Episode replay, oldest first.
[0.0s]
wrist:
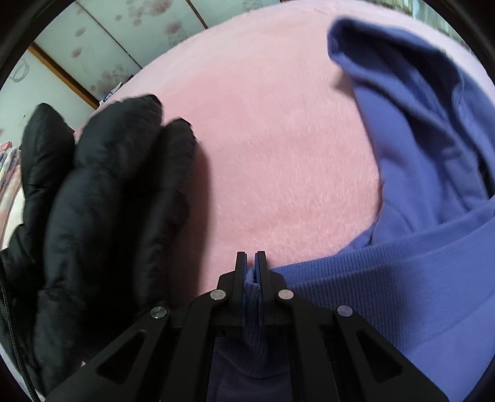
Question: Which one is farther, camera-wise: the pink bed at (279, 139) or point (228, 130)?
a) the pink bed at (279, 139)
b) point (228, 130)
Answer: b

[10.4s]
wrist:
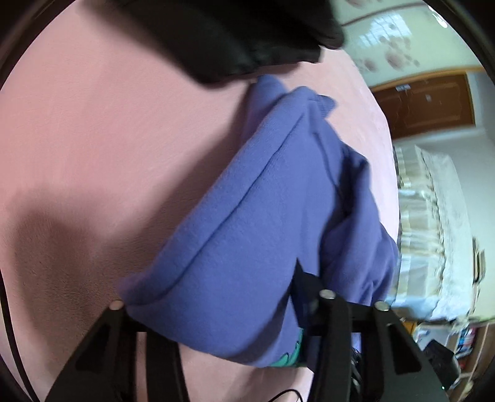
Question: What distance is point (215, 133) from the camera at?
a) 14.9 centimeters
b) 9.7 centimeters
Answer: a

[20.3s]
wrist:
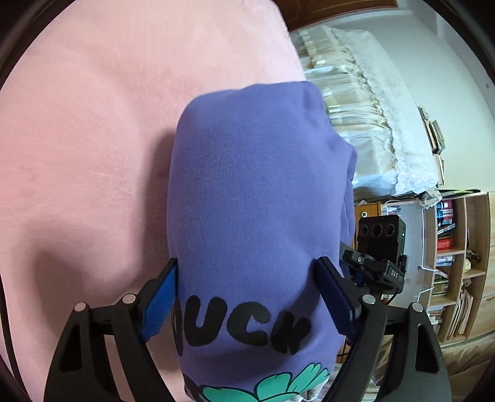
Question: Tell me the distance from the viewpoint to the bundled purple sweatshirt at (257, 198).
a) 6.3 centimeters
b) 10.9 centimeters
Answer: b

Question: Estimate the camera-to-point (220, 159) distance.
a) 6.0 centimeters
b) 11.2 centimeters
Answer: b

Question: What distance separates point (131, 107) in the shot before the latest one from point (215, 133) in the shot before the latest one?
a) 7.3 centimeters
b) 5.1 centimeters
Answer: a

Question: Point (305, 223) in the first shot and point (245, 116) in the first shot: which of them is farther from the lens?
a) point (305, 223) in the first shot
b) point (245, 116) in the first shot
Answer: b

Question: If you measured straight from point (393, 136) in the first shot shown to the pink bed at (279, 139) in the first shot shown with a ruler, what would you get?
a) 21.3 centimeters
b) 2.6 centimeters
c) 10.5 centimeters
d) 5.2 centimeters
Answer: c

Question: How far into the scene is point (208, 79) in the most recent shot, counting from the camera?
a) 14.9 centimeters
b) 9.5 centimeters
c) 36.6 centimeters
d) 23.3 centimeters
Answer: d

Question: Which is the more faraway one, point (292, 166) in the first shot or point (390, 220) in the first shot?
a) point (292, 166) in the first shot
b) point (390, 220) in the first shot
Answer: a

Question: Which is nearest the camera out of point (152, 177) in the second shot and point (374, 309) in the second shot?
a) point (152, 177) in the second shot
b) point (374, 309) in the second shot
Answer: b

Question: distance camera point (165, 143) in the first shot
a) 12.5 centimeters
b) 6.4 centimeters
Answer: a

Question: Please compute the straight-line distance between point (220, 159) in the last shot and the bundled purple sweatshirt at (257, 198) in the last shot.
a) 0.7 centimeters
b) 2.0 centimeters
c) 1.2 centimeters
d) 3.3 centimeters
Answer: d

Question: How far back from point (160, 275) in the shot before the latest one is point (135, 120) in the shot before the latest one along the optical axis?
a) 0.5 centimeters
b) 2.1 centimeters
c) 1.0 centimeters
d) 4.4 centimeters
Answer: d

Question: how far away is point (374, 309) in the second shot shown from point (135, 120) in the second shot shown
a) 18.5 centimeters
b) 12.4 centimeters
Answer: a

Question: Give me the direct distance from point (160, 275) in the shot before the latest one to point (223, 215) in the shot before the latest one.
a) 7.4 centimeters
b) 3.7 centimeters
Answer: b

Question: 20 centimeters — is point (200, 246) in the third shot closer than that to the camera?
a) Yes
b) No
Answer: a

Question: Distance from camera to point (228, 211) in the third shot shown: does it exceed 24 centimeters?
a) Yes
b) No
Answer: b

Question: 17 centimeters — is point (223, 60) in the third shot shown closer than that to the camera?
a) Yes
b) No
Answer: b

